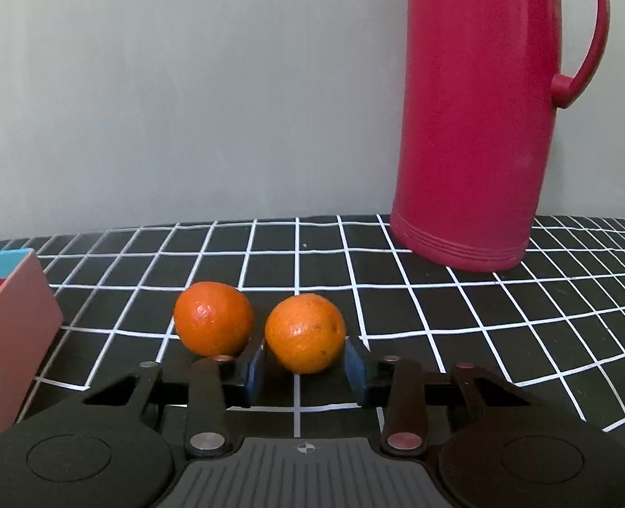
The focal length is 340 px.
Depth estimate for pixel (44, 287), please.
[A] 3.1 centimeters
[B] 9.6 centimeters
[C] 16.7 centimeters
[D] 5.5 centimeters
C
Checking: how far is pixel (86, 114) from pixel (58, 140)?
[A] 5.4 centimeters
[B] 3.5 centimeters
A
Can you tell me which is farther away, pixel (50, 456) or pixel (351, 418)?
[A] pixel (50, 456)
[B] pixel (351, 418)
B
